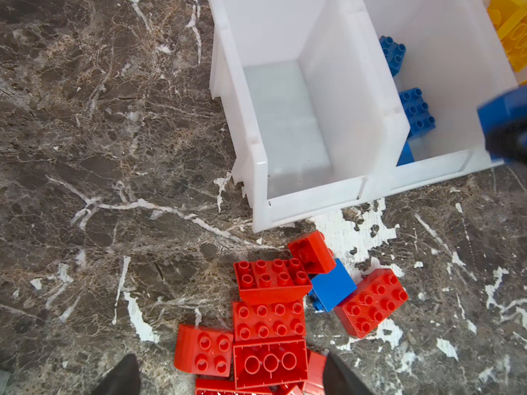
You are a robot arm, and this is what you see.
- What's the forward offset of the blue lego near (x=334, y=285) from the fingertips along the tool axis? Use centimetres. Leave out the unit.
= 12.4
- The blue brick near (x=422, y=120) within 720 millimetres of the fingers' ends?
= Yes.
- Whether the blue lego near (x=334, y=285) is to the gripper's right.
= Yes.
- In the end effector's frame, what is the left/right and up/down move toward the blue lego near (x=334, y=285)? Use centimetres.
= right: 9.8, down: 6.6
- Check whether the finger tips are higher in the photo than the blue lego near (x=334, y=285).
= No.
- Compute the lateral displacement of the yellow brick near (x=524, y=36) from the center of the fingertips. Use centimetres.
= right: 30.2
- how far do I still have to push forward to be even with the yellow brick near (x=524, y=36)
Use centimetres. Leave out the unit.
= 24.9
